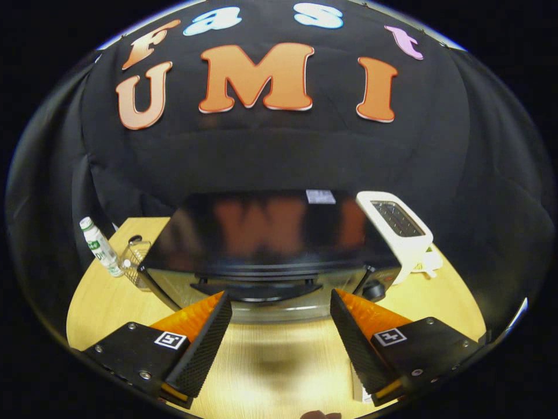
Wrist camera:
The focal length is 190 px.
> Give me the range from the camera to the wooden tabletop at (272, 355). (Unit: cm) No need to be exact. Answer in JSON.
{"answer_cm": 22}
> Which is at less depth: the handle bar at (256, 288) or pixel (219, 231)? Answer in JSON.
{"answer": "handle bar at (256, 288)"}
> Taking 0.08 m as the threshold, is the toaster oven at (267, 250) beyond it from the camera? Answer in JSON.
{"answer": true}
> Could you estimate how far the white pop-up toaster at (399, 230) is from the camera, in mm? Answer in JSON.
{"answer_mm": 305}
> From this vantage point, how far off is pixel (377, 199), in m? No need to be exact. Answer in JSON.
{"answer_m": 0.40}
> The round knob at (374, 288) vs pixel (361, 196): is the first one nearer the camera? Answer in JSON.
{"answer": true}
